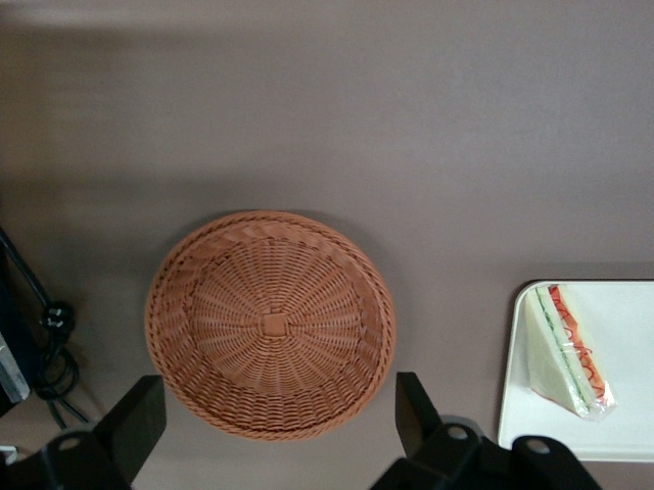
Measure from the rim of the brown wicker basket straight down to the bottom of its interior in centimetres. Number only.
4.6
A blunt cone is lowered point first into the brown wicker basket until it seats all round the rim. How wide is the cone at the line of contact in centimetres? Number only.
27.4
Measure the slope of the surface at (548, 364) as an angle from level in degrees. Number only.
84
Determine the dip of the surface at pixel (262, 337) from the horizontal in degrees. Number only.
4
